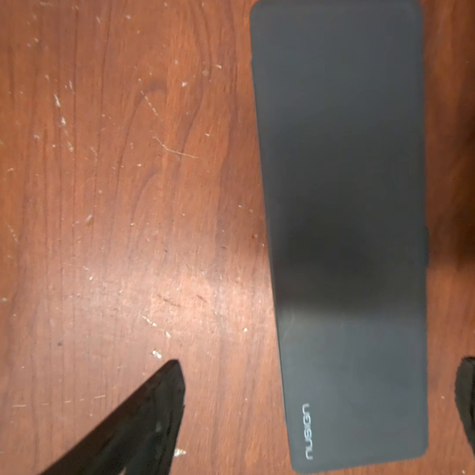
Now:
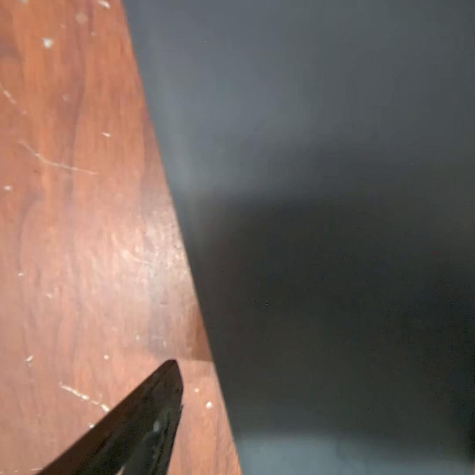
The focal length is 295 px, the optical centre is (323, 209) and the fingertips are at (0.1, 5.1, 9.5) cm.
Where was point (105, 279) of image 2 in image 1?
[188, 228]
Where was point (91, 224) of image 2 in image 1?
[186, 189]
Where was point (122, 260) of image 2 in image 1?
[201, 215]
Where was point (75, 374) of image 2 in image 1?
[152, 304]
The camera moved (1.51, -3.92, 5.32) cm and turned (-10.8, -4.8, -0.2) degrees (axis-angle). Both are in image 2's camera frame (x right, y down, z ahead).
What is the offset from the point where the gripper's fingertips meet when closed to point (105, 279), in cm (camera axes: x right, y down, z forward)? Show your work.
In image 1: (188, 228)
Lens distortion: small
Without the rotation = (188, 228) rotated by (10.8, 4.8, 0.2) degrees = (216, 172)
Shift in x = 216 − 105 = 111 px
Pixels from centre = 216 − 323 = -107 px
Depth = (focal length × move right − pixels from centre × move ahead) ÷ shift = (295 × 1.51 − (-107) × 5.32) ÷ 111 = (445.45 − (-569.24)) ÷ 111 = 1014.69 ÷ 111 = 9.1 cm
Right of the camera ≈ -6.8 cm
Down from the camera ≈ 2.0 cm
Offset = (right, down, depth) − fingertips = (-6.8, 2.0, 9.1) − (0.1, 5.1, 9.5) = (-6.9, -3.1, -0.4) cm
Would the fingertips close on that exact spot? no
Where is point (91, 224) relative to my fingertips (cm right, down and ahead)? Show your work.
In image 1: (186, 189)
Lens distortion: small
Without the rotation = (186, 189) rotated by (10.8, 4.8, 0.2) degrees = (212, 133)
Shift in x = 212 − 91 = 121 px
Pixels from centre = 212 − 323 = -111 px
Depth = (focal length × move right − pixels from centre × move ahead) ÷ shift = (295 × 1.51 − (-111) × 5.32) ÷ 121 = (445.45 − (-590.52)) ÷ 121 = 1035.97 ÷ 121 = 8.6 cm
Right of the camera = (x − centre x) × depth ÷ focal length = (91 − 323) × 8.6 ÷ 295 = -6.8 cm
Down from the camera = (y − centre y) × depth ÷ focal length = (224 − 209) × 8.6 ÷ 295 = 0.4 cm
Offset = (right, down, depth) − fingertips = (-6.8, 0.4, 8.6) − (0.1, 5.1, 9.5) = (-6.9, -4.7, -0.9) cm
Would the fingertips close on that exact spot? no
